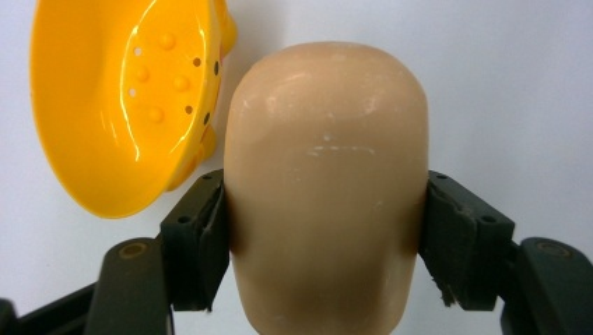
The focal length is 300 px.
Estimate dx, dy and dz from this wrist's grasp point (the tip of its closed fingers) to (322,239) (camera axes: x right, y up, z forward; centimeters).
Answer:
(-0.3, -1.1, -3.6)

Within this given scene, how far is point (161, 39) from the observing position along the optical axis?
0.14m

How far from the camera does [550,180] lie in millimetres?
165

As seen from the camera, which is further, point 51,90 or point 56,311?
point 51,90

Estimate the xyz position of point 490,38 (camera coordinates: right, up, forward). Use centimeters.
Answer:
(10.0, 6.7, 15.5)

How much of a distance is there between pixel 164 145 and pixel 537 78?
7.60 inches

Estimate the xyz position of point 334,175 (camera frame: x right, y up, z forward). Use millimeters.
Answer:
(9, -2, 74)

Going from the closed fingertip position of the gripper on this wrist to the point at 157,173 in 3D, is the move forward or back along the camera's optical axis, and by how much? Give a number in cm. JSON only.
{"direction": "forward", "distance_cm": 2.7}

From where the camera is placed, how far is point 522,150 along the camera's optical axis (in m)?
0.16

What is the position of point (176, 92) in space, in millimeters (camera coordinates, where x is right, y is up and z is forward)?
(-58, 36, 146)

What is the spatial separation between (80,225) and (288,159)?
19.6cm

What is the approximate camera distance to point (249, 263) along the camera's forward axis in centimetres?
8.6

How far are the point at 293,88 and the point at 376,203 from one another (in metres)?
0.04

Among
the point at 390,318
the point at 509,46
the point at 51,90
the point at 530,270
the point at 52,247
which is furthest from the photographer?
the point at 52,247

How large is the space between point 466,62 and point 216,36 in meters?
0.13

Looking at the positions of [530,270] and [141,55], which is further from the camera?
[141,55]

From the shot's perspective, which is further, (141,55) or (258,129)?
(141,55)

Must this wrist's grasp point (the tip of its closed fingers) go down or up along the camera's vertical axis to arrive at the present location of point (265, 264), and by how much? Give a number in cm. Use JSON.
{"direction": "down", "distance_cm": 1.9}

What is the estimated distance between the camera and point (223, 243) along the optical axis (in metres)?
0.09

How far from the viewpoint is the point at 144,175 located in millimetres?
142

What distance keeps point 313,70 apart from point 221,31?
7.7 cm

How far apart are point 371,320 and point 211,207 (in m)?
0.06

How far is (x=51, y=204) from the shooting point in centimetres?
20.1

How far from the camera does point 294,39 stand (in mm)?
166

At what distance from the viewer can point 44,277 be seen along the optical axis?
8.36 inches

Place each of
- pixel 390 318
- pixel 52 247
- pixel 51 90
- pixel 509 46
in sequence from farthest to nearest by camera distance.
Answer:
1. pixel 52 247
2. pixel 509 46
3. pixel 51 90
4. pixel 390 318

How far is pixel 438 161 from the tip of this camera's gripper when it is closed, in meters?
0.09
